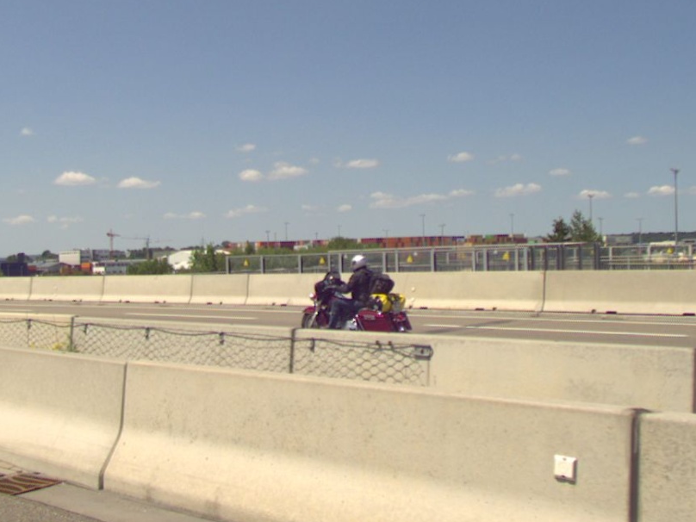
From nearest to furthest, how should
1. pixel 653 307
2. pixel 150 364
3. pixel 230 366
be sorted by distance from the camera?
pixel 230 366
pixel 150 364
pixel 653 307

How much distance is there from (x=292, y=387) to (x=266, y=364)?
455 millimetres

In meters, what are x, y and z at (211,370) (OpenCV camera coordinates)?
(-1.38, 1.07, 8.55)

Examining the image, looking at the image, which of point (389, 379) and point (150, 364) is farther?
point (150, 364)

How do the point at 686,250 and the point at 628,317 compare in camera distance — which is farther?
the point at 686,250

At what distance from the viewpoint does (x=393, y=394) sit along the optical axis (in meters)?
7.25

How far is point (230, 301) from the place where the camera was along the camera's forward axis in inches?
1319

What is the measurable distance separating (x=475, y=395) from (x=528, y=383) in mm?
440

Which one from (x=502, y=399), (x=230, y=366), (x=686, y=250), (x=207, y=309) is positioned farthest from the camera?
(x=686, y=250)

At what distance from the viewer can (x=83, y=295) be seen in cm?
3935

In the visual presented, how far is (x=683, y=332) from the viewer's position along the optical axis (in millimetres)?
20328

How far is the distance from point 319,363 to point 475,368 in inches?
61.1

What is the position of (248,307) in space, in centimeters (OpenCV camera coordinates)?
(-385, 170, 3286)

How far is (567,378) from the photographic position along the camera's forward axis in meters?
6.41

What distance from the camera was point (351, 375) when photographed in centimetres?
753

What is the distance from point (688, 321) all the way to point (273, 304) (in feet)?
48.1

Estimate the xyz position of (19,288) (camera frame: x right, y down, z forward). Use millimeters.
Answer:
(-16897, 1383, 42746)

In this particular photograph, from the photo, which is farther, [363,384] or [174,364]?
[174,364]

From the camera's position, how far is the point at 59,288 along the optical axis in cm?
4058

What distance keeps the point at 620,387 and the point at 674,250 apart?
42.6 meters

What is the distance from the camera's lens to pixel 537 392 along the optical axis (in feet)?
21.4

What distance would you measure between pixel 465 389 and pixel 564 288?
1935 cm

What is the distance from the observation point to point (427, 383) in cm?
694
